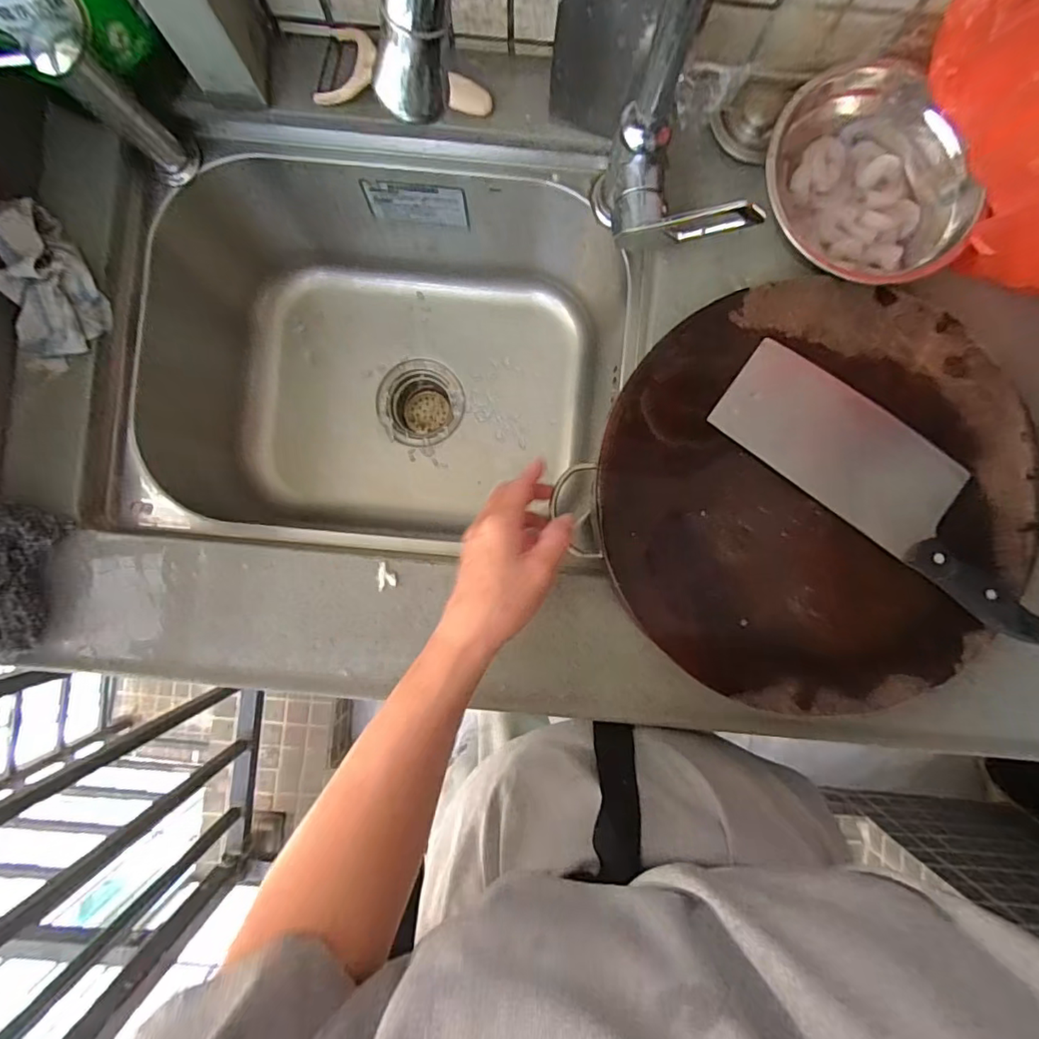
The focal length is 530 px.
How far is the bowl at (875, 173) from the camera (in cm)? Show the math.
Edges: (875, 62), (875, 286)
Actual size ≈ 17.2 cm
Apparent size = 286 − 62 = 224 px
Depth = focal length × actual size ÷ apparent size = 530 × 17.2 ÷ 224 = 40.7 cm
